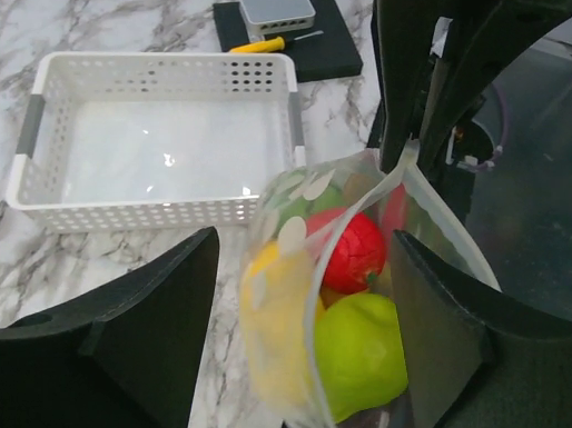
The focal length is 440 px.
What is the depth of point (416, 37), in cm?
14.7
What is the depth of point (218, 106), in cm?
60.8
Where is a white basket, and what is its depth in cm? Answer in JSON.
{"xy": [139, 140], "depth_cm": 56.3}
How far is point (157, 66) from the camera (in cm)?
54.5
